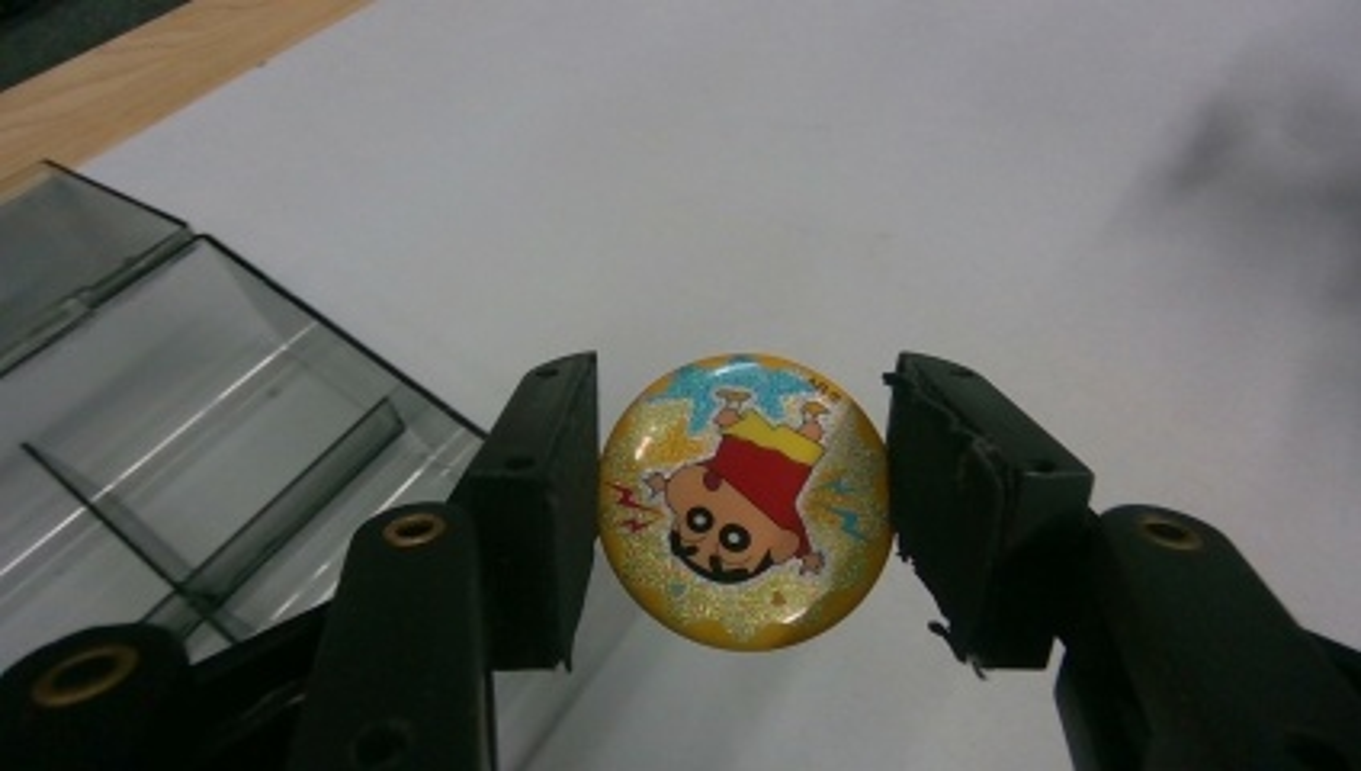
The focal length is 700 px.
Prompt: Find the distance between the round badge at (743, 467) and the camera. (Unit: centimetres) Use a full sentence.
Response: The round badge at (743, 467) appears at a camera distance of 9.0 cm.

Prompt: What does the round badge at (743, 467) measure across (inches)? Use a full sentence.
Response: The true width of the round badge at (743, 467) is 1.4 in.

